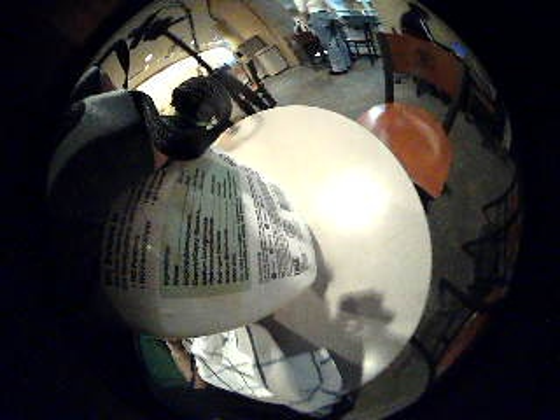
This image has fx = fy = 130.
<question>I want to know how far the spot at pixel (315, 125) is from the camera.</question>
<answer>20.5 cm.</answer>
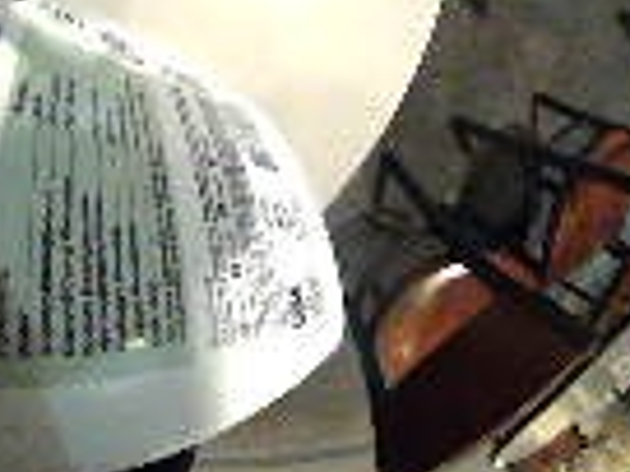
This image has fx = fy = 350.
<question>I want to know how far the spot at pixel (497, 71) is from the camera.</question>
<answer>99.6 cm.</answer>
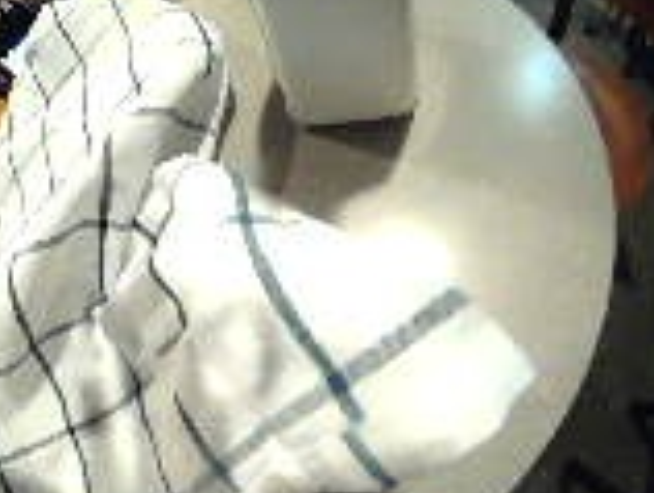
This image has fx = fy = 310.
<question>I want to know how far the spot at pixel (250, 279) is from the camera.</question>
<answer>8.8 cm.</answer>
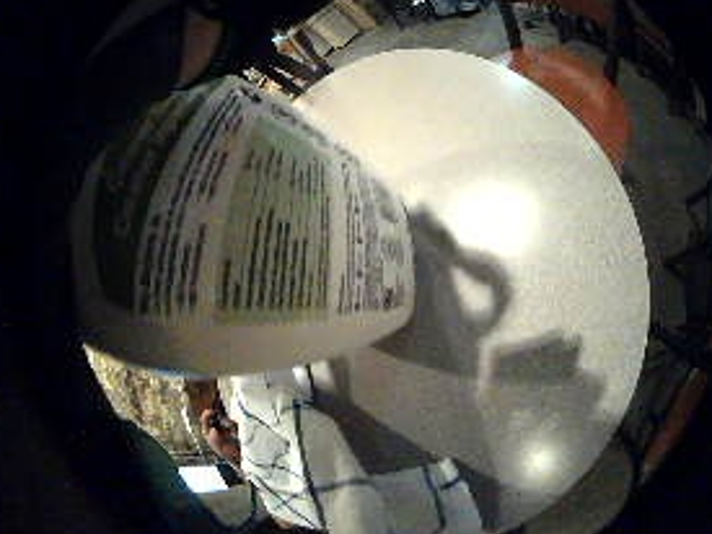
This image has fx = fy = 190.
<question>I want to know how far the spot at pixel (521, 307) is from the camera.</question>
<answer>7.3 cm.</answer>
